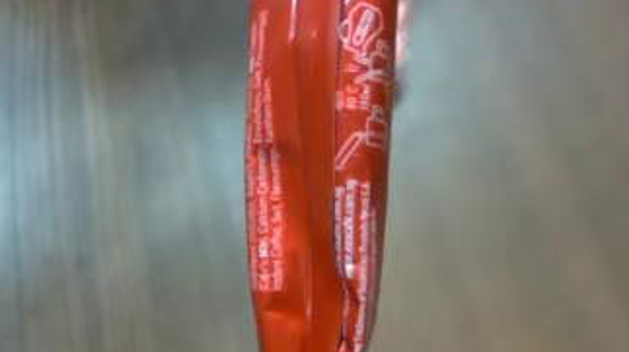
Compared with pixel (326, 8), pixel (591, 211) is farther from the lens by 31.7 cm.
Of pixel (8, 41) and pixel (439, 296), the one nearer the lens is pixel (439, 296).
From the viewpoint of this photo, pixel (435, 249) is 39.2 cm away.
Pixel (517, 261) has a depth from the camera of 39.2 cm.
The distance from the camera to pixel (24, 65) is 43.5 cm.
The distance separating pixel (439, 296) and pixel (435, 249) is roughly 3.0 cm.
